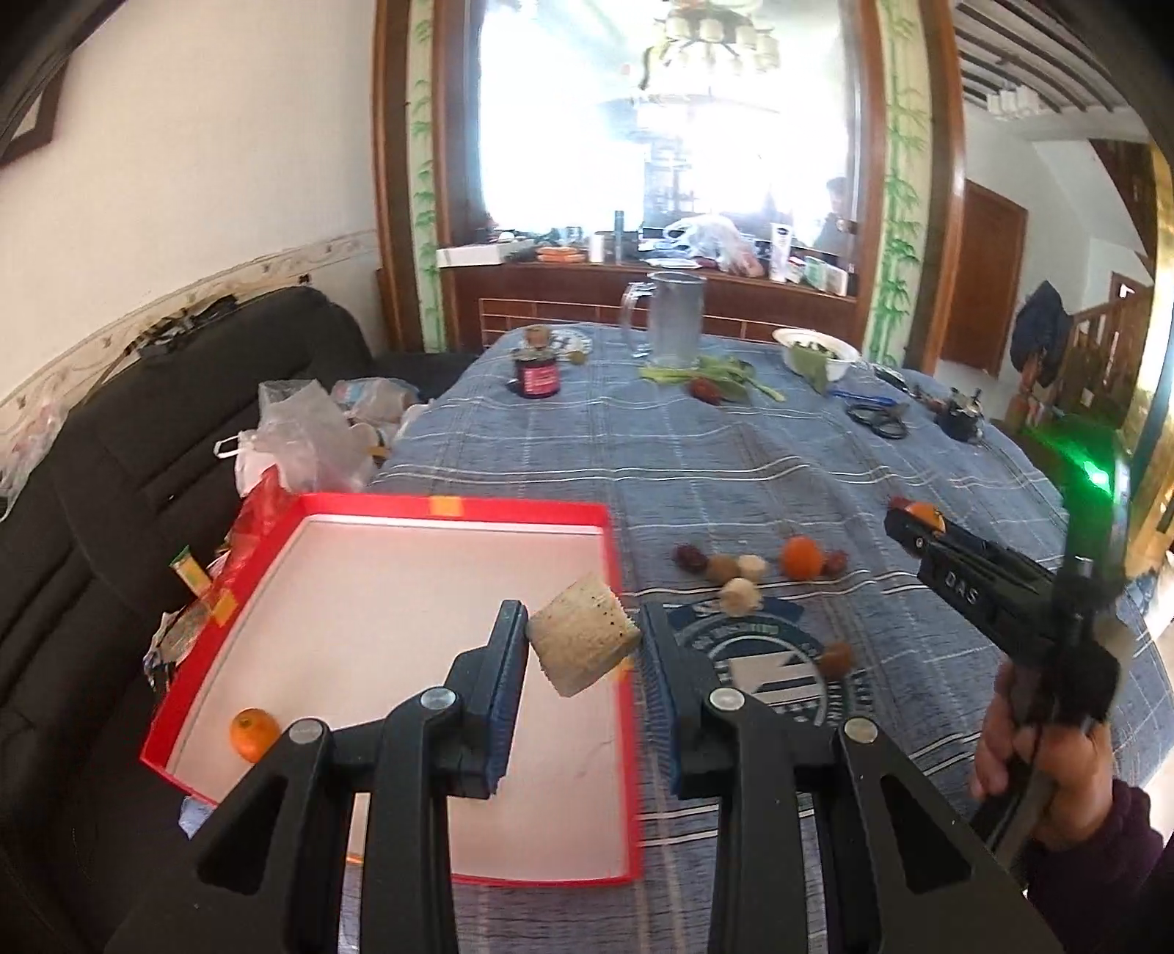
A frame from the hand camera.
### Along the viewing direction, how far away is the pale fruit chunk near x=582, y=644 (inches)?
4.4 in

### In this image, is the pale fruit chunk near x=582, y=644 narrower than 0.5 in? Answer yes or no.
no

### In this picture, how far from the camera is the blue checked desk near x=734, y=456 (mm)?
444 mm

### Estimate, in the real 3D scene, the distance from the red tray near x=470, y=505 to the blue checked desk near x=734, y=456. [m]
0.267 m

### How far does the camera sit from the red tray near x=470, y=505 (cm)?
33.6 cm

